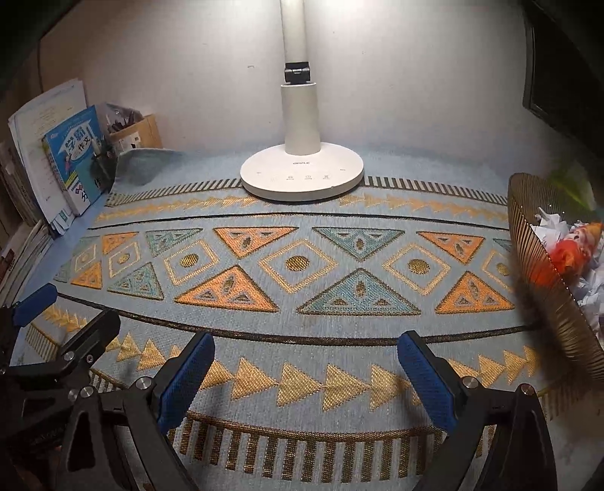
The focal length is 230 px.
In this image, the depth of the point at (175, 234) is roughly 8.6 in.
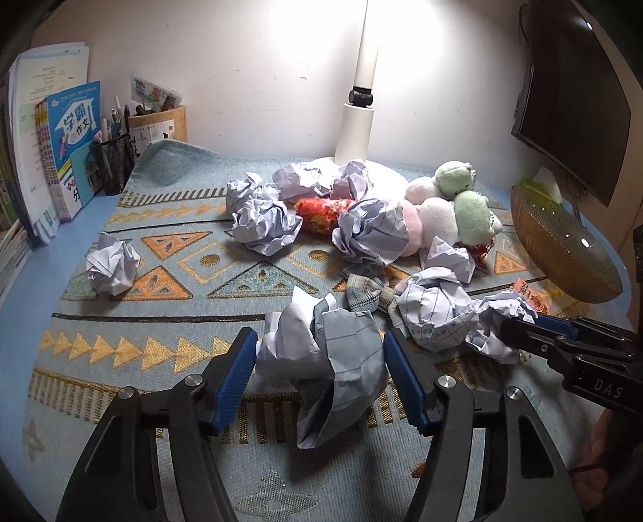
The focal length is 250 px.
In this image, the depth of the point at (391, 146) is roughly 16.1 in.
